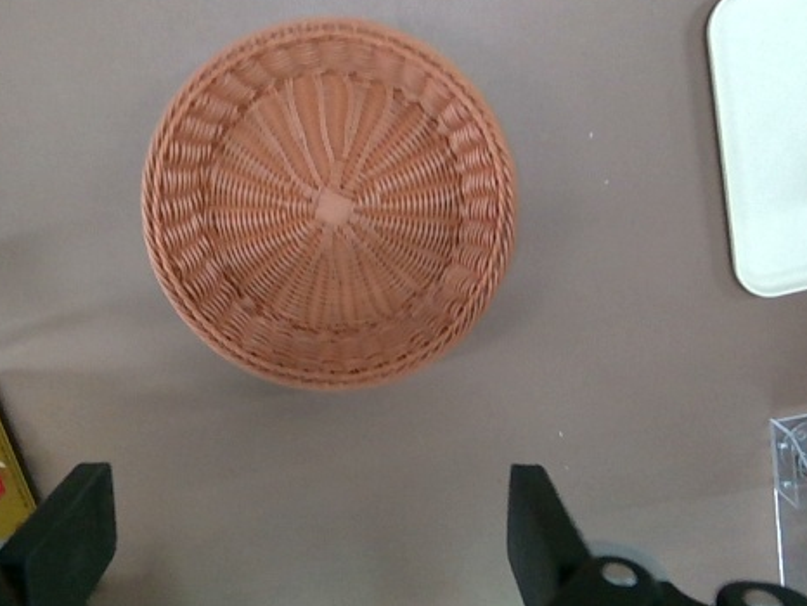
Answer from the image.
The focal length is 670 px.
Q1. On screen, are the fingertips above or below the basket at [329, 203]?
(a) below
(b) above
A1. a

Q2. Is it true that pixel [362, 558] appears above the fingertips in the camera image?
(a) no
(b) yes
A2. a

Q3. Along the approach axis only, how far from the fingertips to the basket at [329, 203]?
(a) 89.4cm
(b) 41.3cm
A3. b

